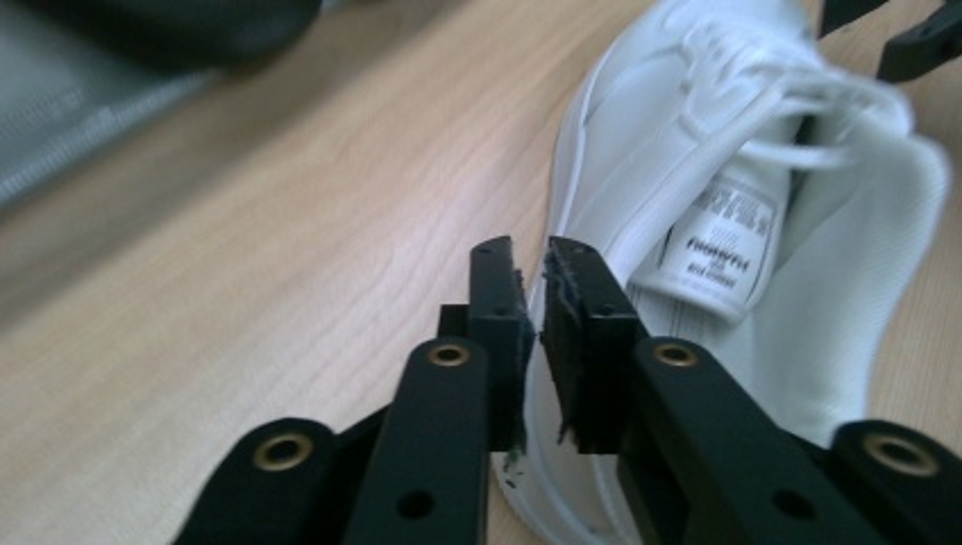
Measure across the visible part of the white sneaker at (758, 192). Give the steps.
Physical size ≈ 14.3 cm
Endpoints: (593, 72), (900, 295)
Size in the image = √((900 − 593)² + (295 − 72)²) = 379 px
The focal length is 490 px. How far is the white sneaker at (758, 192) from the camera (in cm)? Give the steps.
Distance from the camera = focal length × physical size ÷ size in the image = 490 × 14.3 ÷ 379 = 18.5 cm
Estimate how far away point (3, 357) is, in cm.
15.5
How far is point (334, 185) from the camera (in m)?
0.206
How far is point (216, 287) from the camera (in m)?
0.178
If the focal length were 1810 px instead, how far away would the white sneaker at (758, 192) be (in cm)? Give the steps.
Distance from the camera = focal length × physical size ÷ size in the image = 1810 × 14.3 ÷ 379 = 68.3 cm
